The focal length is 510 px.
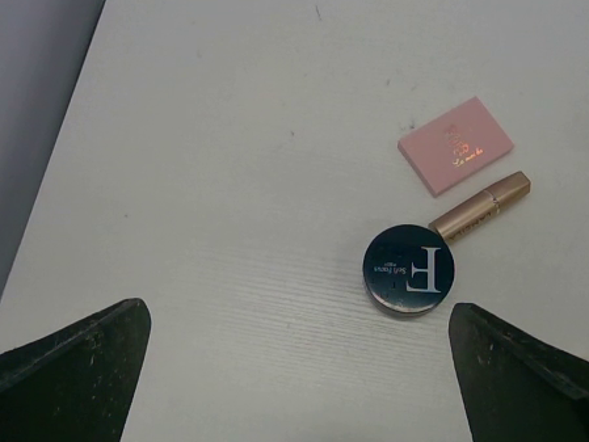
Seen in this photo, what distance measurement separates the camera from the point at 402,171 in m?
0.40

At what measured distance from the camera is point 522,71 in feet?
1.36

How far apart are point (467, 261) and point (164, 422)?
24.6 cm

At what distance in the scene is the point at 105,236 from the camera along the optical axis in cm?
40.6

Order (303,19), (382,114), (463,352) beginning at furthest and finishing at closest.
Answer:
(303,19), (382,114), (463,352)

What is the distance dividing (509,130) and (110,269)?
1.076ft

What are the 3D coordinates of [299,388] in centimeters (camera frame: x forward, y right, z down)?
(35.4, 0.4, 11.8)

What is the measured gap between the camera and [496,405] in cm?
10.9

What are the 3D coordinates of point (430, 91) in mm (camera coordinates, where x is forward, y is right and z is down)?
(416, 111, -105)

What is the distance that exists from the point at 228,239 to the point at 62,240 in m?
0.13

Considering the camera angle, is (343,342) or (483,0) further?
(483,0)

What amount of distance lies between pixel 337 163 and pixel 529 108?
15.9cm

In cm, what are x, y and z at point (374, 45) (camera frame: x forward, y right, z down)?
(43.5, 6.7, -14.7)

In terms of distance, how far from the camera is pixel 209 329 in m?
0.37

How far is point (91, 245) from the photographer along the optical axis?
1.330ft

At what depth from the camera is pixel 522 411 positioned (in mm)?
95

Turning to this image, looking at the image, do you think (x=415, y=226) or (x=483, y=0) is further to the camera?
(x=483, y=0)

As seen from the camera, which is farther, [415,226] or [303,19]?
[303,19]

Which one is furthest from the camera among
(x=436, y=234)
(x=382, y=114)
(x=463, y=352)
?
(x=382, y=114)

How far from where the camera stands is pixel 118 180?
16.56 inches

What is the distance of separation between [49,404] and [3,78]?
390mm

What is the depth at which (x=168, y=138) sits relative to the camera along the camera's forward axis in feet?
1.40

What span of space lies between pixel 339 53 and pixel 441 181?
0.14 metres
